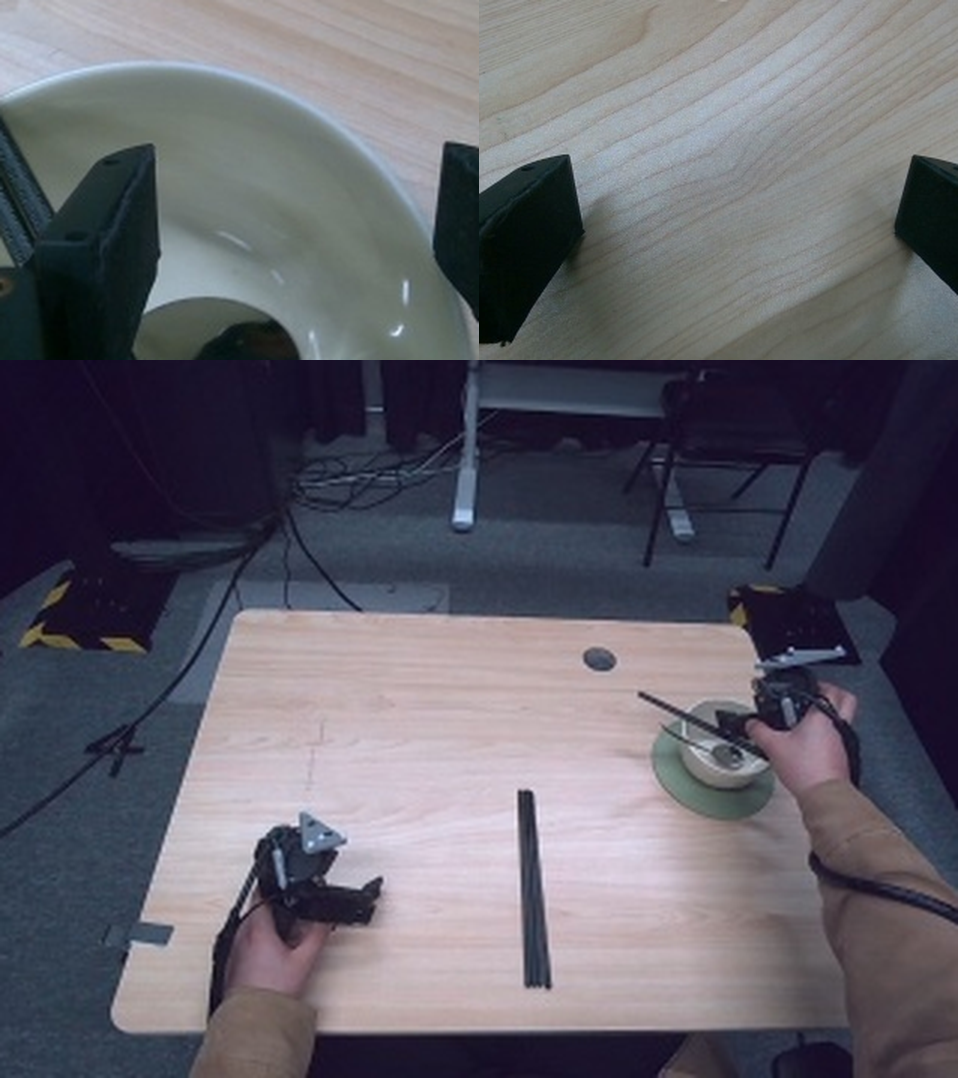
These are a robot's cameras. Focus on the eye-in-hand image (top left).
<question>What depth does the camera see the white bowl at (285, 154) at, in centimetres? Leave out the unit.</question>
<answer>12.8</answer>
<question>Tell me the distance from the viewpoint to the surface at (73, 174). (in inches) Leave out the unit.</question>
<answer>4.7</answer>
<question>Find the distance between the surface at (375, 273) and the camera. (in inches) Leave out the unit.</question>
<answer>4.9</answer>
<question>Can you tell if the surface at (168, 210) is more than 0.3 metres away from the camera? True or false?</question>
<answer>False.</answer>
